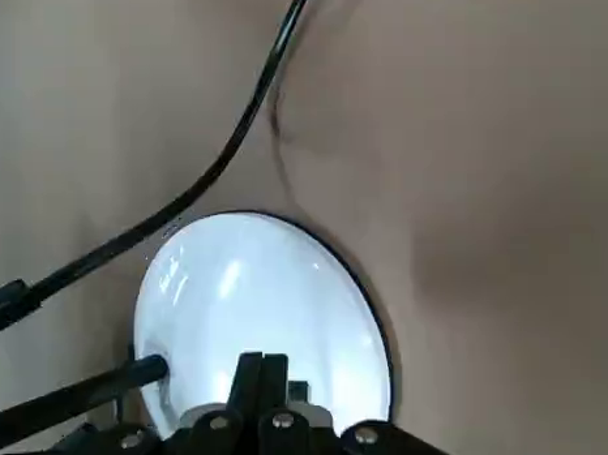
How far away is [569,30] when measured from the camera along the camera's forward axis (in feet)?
0.525

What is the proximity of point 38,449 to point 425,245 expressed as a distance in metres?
0.297

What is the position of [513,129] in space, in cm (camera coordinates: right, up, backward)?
(7.2, 3.4, -17.2)

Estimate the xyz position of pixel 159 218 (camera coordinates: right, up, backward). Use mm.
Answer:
(-74, 5, -259)

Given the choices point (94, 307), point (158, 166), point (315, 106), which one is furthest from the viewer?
point (94, 307)

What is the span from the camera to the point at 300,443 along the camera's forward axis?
4.07 inches

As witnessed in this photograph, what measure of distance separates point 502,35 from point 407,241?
8.1 cm

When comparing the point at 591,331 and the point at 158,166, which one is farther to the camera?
the point at 158,166

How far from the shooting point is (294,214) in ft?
0.719

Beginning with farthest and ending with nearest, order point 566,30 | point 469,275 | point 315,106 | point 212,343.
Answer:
point 212,343 → point 315,106 → point 469,275 → point 566,30

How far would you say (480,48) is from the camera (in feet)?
0.570

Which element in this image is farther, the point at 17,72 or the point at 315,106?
the point at 17,72

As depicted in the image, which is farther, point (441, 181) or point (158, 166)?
point (158, 166)

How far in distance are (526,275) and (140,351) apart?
0.186 m

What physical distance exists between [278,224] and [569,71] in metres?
0.120

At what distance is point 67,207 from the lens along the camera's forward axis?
0.299 meters

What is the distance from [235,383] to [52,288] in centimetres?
16.6

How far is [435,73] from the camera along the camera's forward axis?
0.600 ft

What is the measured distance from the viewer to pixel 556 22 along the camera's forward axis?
16.1 cm

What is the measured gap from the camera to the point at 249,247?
0.220m

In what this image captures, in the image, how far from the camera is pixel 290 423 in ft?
0.360

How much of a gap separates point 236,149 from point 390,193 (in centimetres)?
7.6

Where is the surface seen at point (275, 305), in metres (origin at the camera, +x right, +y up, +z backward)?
(-0.012, -0.033, -0.215)
